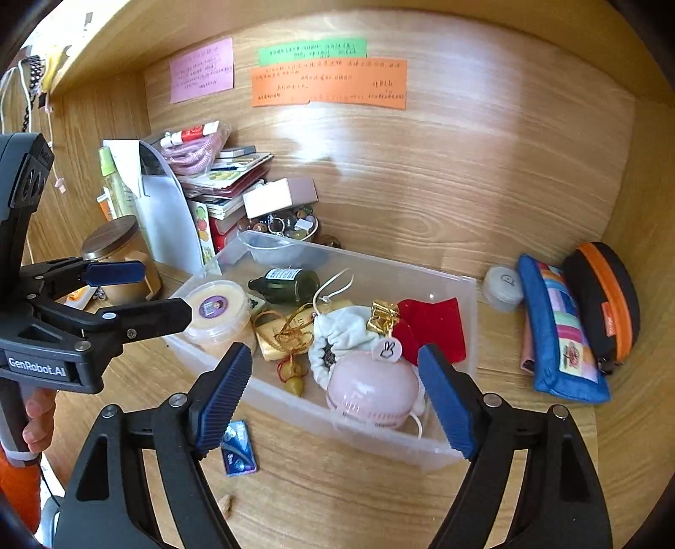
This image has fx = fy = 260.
Imagine looking back at the camera from the far side of the scene. Would the white pouch be on your right or left compared to the small blue packet seen at (238, 448)? Answer: left
Someone says the pink round gadget is nearer to the camera than the dark green spray bottle seen at (287, 285). Are they right? Answer: yes
If I put my fingers on the left side of the small blue packet seen at (238, 448), from the camera's view, are they between the small blue packet seen at (238, 448) and the pink round gadget? Answer: no
Applying a synthetic depth-of-field filter focused right near the lens, which would lose more detail, the dark green spray bottle seen at (287, 285) or the pink round gadget? Answer: the dark green spray bottle
Sweeping your gaze down the frame from its upper edge, which would you notice first, the white pouch or the small blue packet seen at (238, 448)? Answer: the white pouch
